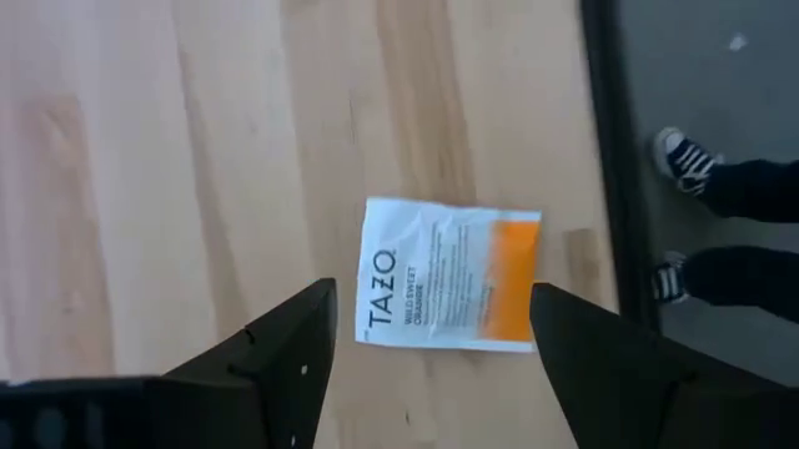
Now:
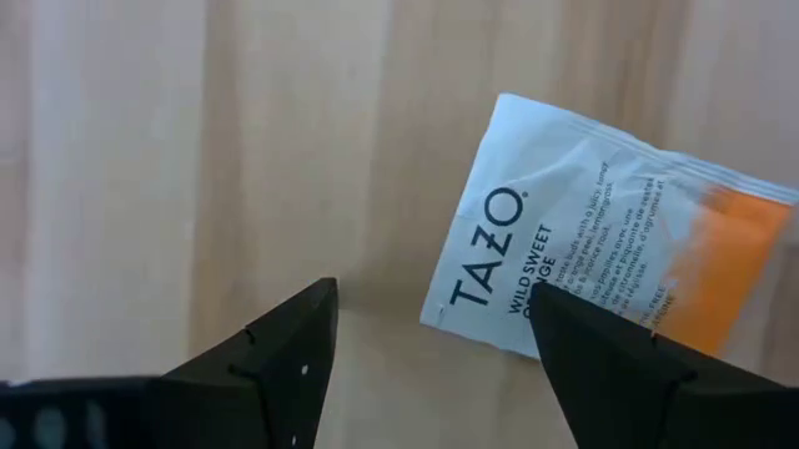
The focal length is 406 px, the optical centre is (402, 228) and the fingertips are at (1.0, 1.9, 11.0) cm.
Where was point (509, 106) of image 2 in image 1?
[374, 204]
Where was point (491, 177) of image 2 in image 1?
[373, 246]
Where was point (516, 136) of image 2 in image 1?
[382, 219]
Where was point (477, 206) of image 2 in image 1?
[369, 265]
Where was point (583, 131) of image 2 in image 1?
[417, 209]
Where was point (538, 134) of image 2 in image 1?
[393, 215]
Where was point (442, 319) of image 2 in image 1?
[367, 337]
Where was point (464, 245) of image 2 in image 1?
[368, 290]
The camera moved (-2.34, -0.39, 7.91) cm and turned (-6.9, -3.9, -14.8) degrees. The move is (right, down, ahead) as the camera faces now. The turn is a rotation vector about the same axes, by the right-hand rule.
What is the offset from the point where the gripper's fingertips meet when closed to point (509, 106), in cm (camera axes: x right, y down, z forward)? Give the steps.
In image 1: (374, 204)
Lens distortion: small
Without the rotation = (374, 204) rotated by (6.9, 3.9, 14.8) degrees = (415, 152)
Parallax in x = 415 − 509 = -94 px
Pixels from centre = 415 − 402 = 13 px
Depth = (focal length × move right − pixels from centre × move ahead) / parallax = (406 × (-2.34) − 13 × 7.91) / (-94) = (-950.04 − 102.83) / (-94) = -1052.87 / (-94) = 11.2 cm
Right of the camera = (x − centre x) × depth / focal length = (509 − 402) × 11.2 / 406 = 3.0 cm
Down from the camera = (y − centre y) × depth / focal length = (106 − 228) × 11.2 / 406 = -3.4 cm
From the fingertips = (right, down, depth) − fingertips = (3.0, -3.4, 11.2) − (1.0, 1.9, 11.0) = (2.0, -5.3, 0.2) cm
Would closing now pinch that exact spot? no
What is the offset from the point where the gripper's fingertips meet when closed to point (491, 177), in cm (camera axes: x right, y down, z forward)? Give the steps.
In image 1: (373, 246)
Lens distortion: small
Without the rotation = (373, 246) rotated by (6.9, 3.9, 14.8) degrees = (403, 193)
Parallax in x = 403 − 491 = -88 px
Pixels from centre = 403 − 402 = 1 px
Depth = (focal length × move right − pixels from centre × move ahead) / parallax = (406 × (-2.34) − 1 × 7.91) / (-88) = (-950.04 − 7.91) / (-88) = -957.95 / (-88) = 10.9 cm
Right of the camera = (x − centre x) × depth / focal length = (491 − 402) × 10.9 / 406 = 2.4 cm
Down from the camera = (y − centre y) × depth / focal length = (177 − 228) × 10.9 / 406 = -1.4 cm
From the fingertips = (right, down, depth) − fingertips = (2.4, -1.4, 10.9) − (1.0, 1.9, 11.0) = (1.4, -3.3, -0.1) cm
Would closing now pinch that exact spot? no
